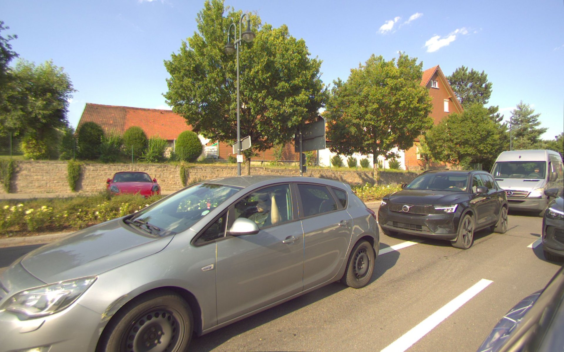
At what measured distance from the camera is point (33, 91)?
18.9 meters

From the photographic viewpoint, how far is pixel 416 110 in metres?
16.7

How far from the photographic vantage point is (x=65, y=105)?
772 inches

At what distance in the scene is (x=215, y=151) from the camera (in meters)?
25.9

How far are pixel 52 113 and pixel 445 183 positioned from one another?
20.9 metres

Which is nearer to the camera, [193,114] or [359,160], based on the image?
[193,114]

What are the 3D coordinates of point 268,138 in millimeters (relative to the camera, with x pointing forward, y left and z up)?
(14688, 505, 1641)

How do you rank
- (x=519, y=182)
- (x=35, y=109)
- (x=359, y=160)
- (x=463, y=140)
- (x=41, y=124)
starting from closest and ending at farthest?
1. (x=519, y=182)
2. (x=35, y=109)
3. (x=41, y=124)
4. (x=463, y=140)
5. (x=359, y=160)

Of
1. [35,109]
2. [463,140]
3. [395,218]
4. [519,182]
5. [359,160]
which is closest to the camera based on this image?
[395,218]

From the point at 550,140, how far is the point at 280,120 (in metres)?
46.0

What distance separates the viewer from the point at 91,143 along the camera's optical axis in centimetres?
1995

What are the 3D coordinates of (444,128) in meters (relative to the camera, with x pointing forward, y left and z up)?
(24.79, -14.12, 3.64)

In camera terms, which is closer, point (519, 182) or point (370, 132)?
point (519, 182)

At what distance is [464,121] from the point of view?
74.0 ft

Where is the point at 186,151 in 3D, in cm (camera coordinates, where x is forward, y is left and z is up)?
(2228, 700, 158)

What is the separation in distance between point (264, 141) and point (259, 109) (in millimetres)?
2807

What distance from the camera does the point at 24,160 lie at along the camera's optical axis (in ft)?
57.6

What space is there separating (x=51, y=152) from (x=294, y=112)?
2096cm

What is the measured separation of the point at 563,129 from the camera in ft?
125

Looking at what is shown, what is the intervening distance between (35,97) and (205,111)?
50.7 feet

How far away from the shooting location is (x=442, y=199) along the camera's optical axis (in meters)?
5.87

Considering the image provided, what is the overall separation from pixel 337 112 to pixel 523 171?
9601 millimetres

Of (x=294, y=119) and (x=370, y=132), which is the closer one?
(x=294, y=119)
